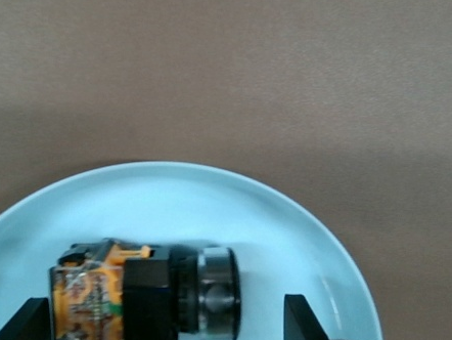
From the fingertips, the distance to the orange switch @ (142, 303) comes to 3 centimetres.
